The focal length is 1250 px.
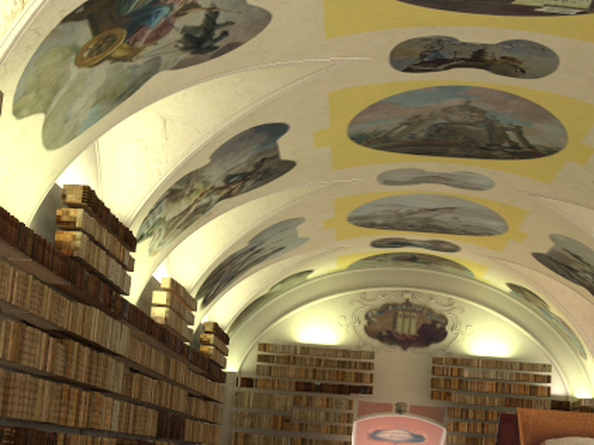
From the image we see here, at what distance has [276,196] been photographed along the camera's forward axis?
26.1 meters

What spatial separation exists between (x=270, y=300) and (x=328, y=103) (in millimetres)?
17925

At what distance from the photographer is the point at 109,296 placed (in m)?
17.8

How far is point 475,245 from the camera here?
1271 inches

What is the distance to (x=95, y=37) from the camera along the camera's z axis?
13.4 m

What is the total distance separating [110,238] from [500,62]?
6.17 metres

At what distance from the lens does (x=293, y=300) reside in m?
37.2

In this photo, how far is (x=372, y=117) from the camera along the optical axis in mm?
21090

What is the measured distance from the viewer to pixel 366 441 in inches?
1499

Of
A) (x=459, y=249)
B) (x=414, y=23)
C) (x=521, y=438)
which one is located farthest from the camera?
(x=459, y=249)

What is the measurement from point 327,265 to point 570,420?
97.1 feet

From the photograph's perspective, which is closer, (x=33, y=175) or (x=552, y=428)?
(x=552, y=428)

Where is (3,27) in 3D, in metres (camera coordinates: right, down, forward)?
(-2.82, -1.88, 11.96)

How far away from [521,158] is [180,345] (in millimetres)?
7864

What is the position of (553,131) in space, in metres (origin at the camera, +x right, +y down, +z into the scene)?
(4.31, -1.52, 20.93)

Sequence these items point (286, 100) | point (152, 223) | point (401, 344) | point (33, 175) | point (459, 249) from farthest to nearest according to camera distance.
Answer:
1. point (401, 344)
2. point (459, 249)
3. point (152, 223)
4. point (286, 100)
5. point (33, 175)

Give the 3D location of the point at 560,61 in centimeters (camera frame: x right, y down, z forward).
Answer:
(373, -228, 1762)

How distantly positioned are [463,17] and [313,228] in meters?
13.8

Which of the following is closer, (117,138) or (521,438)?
(521,438)

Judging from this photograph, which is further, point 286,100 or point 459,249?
point 459,249

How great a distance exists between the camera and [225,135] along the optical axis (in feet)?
64.1

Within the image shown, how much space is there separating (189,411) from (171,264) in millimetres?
3251

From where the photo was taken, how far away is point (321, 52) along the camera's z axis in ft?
56.8
